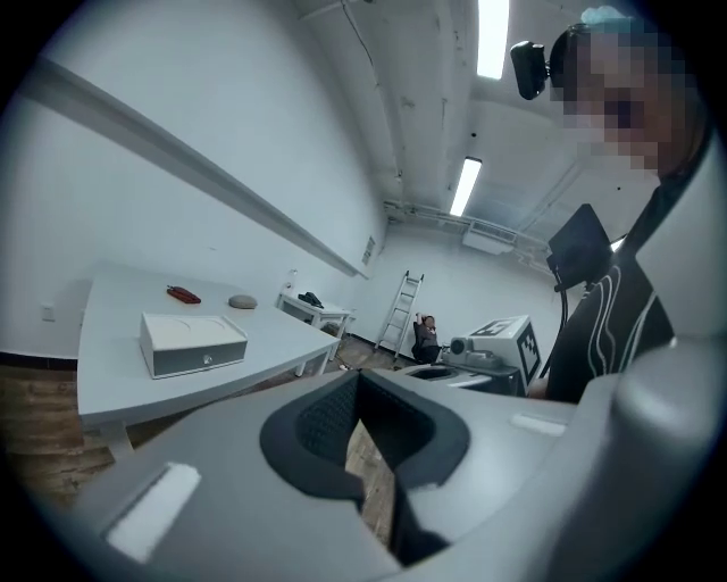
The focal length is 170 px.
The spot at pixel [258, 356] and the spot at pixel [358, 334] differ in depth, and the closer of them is the spot at pixel [258, 356].
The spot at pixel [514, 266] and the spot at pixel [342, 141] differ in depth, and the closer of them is the spot at pixel [342, 141].
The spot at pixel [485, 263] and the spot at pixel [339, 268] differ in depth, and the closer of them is the spot at pixel [339, 268].
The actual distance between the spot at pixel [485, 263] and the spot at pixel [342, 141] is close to 354 cm.
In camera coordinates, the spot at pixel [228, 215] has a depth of 97 cm.
